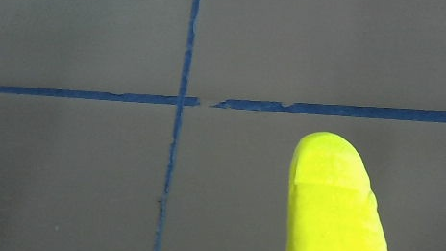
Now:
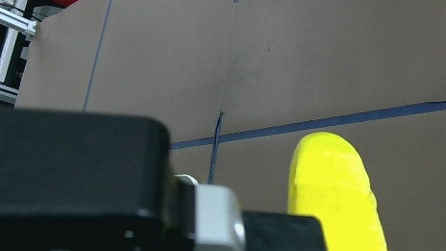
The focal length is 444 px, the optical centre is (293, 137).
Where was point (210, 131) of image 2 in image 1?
out of view
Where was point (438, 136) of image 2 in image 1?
[108, 120]
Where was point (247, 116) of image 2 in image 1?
out of view
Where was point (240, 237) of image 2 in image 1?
out of view
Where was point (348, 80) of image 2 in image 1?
[65, 60]
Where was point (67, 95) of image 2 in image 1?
out of view
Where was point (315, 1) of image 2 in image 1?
out of view
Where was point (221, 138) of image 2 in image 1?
out of view
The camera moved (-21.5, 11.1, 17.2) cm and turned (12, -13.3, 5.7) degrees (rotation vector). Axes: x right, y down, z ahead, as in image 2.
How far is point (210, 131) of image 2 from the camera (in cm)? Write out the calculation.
In image 1: out of view, so can't triangulate
Estimated depth ≈ 59.2 cm
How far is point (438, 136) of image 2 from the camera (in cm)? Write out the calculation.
In image 1: (108, 120)
Lens distortion: small
With the camera's turn undone = (108, 120) rotated by (-12, 13.3, -5.7) degrees = (222, 225)
Shift in x = 222 - 438 = -216 px
Pixels from centre = 222 - 293 = -71 px
Depth = (focal length × move right - pixels from centre × move ahead) / shift = (444 × (-21.5) - (-71) × 17.2) / (-216) = (-9546 - (-1221.2)) / (-216) = -8324.8 / (-216) = 38.5 cm
